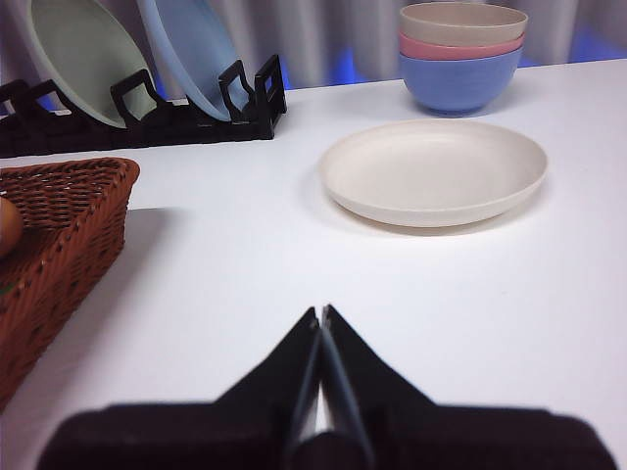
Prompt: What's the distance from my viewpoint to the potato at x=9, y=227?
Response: about 332 mm

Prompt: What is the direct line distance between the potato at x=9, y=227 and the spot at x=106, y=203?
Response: about 86 mm

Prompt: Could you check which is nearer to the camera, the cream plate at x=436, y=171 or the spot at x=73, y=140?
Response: the cream plate at x=436, y=171

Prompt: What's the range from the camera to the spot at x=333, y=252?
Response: about 351 mm

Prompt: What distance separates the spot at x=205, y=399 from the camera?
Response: about 246 mm

